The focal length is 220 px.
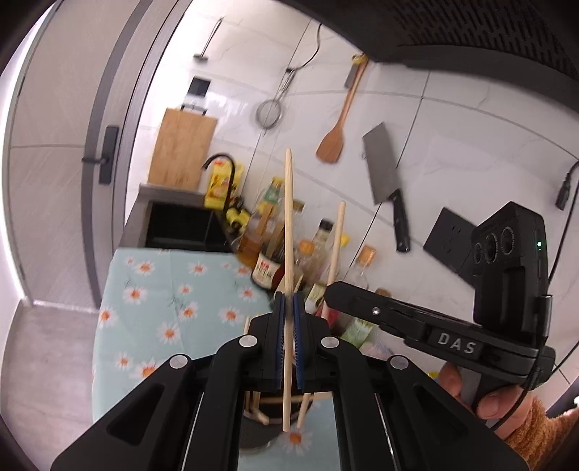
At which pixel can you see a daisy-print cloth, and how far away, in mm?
(163, 290), 463 mm

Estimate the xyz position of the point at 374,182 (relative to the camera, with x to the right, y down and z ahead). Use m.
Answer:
(0.187, -0.136, 0.466)

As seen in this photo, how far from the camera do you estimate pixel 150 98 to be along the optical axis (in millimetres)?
684

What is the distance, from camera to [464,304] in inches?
11.35

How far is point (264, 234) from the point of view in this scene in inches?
25.16

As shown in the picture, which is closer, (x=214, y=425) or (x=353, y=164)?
(x=214, y=425)

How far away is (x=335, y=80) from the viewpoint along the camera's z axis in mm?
590

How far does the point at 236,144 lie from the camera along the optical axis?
3.281 feet

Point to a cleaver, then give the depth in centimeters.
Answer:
(384, 170), 43.9 centimeters

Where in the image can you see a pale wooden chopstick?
(288, 217)

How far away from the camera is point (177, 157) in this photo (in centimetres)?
87.5

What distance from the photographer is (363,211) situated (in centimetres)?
49.7

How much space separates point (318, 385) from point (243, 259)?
0.655 meters

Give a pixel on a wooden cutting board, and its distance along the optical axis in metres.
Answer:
(183,149), 0.869 metres

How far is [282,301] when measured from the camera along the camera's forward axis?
112 mm

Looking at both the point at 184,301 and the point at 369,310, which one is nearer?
the point at 369,310

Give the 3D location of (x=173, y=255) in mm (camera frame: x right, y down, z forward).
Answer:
(-347, 38, 598)

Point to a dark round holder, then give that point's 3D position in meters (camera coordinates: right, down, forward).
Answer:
[261, 431], at (-0.032, 0.199, 0.171)

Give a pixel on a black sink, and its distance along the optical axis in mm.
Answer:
(181,225), 978 mm

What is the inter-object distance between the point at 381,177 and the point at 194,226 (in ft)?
2.882

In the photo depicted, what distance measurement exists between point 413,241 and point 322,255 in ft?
0.683

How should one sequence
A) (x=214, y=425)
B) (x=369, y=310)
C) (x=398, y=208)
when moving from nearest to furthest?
(x=214, y=425), (x=369, y=310), (x=398, y=208)

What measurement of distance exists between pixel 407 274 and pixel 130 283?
0.614 m
